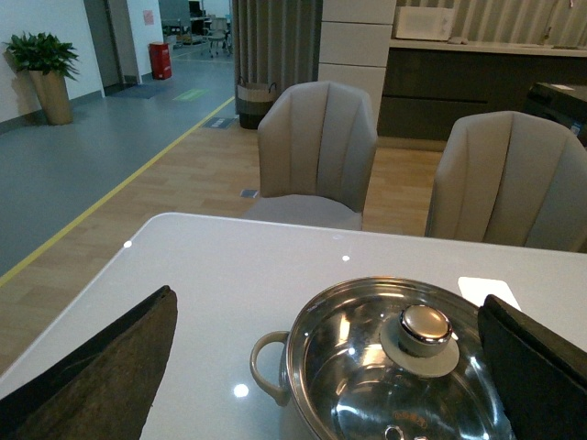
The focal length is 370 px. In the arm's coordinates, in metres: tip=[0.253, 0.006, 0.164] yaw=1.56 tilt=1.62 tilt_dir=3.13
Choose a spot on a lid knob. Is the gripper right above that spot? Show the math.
Lid knob: pixel (424, 326)
Going straight down, the gripper lands: below the image
Gap right in the image ≈ 0.109 m
Gap up in the image ≈ 0.155 m
Image right, in the arm's axes = (cos(yaw), sin(yaw)) = (cos(1.56), sin(1.56)) = (0.011, 1.000)
Image up, in the arm's axes = (-sin(yaw), cos(yaw)) = (-1.000, 0.011)
Move = gap right × image right + gap up × image up = 0.109 × (0.011, 1.000) + 0.155 × (-1.000, 0.011) = (-0.154, 0.111) m
Target = tip + move = (0.253, 0.006) + (-0.154, 0.111) = (0.099, 0.117) m
Length of the move = √((-0.154)² + 0.111²) = 0.190 m
Lined up (within 0.02 m)? 0.190 ≥ 0.02, so no
